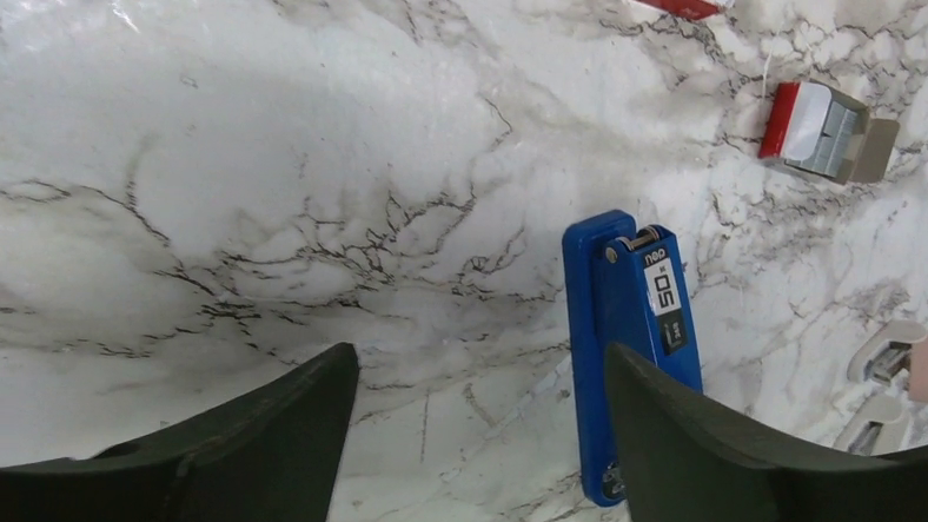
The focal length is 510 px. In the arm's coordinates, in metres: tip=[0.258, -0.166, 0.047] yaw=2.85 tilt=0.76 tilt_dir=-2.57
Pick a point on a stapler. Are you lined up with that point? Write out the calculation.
Stapler: at (625, 285)
Where the gripper would land, going straight down: (427, 315)
Error right in the image ≈ 0.061 m
Error up in the image ≈ 0.009 m
Image right, in the arm's axes = (cos(yaw), sin(yaw)) = (cos(2.85), sin(2.85)) = (-0.958, 0.287)
Image up, in the arm's axes = (-sin(yaw), cos(yaw)) = (-0.287, -0.958)
Move = error right * image right + error up * image up = 0.061 * (-0.958, 0.287) + 0.009 * (-0.287, -0.958) = (-0.061, 0.009) m
New position = tip + move = (0.258, -0.166) + (-0.061, 0.009) = (0.197, -0.157) m
Length of the move = sqrt((-0.061)^2 + 0.009^2) = 0.062 m
Lined up (within 0.02 m)? 0.062 >= 0.02, so no
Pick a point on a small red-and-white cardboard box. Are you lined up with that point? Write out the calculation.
Small red-and-white cardboard box: at (806, 124)
Where the gripper would land, going straight down: (427, 315)
Error right in the image ≈ 0.178 m
Error up in the image ≈ 0.063 m
Image right, in the arm's axes = (cos(yaw), sin(yaw)) = (cos(2.85), sin(2.85)) = (-0.958, 0.287)
Image up, in the arm's axes = (-sin(yaw), cos(yaw)) = (-0.287, -0.958)
Move = error right * image right + error up * image up = 0.178 * (-0.958, 0.287) + 0.063 * (-0.287, -0.958) = (-0.189, -0.009) m
New position = tip + move = (0.258, -0.166) + (-0.189, -0.009) = (0.069, -0.175) m
Length of the move = sqrt((-0.189)^2 + (-0.009)^2) = 0.189 m
Lined up (within 0.02 m)? 0.189 >= 0.02, so no
